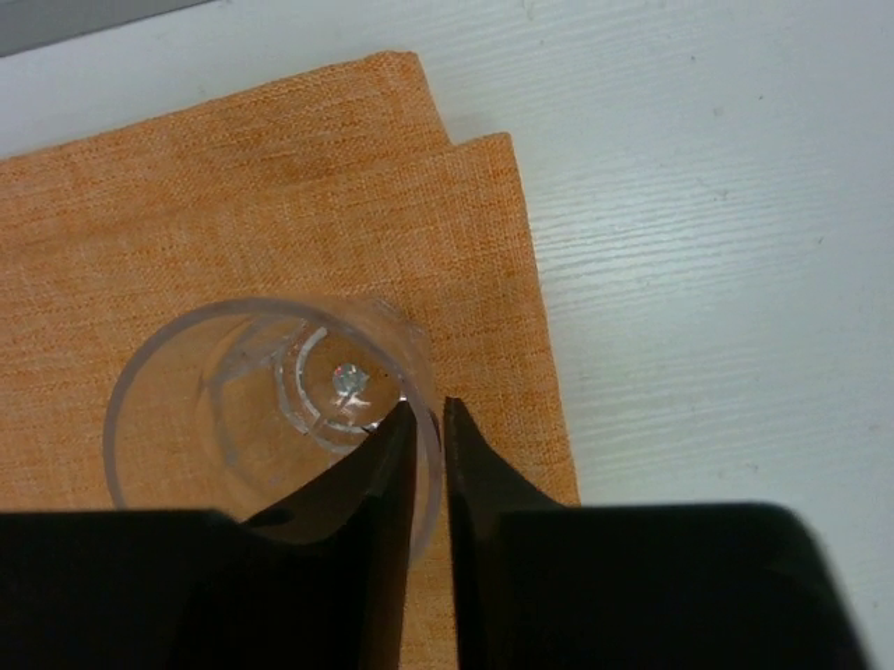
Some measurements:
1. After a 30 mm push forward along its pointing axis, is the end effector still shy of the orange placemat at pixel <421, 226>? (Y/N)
Y
